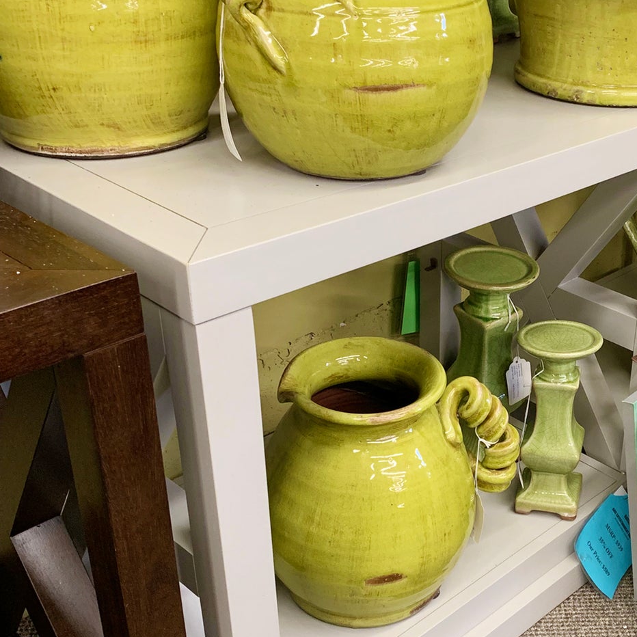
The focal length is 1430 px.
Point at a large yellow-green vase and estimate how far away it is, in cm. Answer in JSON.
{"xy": [348, 16], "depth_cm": 124.0}
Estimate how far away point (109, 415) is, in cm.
118.2
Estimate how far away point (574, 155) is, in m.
1.448
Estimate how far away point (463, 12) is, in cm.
129.7
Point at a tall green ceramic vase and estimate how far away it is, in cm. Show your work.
Position in the image: (377, 478)
Endpoints: (343, 624), (409, 345)
Apparent size = sqrt((409 - 343)^2 + (624 - 345)^2) = 287 px
Physical size: about 29.9 cm
Distance = focal length * physical size / apparent size = 1430 * 29.9 / 287 = 149.0 cm
